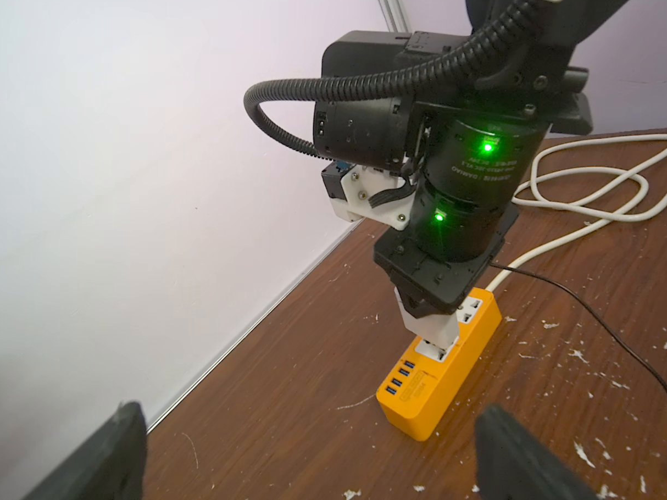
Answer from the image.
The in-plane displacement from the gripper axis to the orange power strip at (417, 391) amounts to 10.1 cm to the right and 20.9 cm down.
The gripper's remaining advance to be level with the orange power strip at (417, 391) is 16.7 cm.
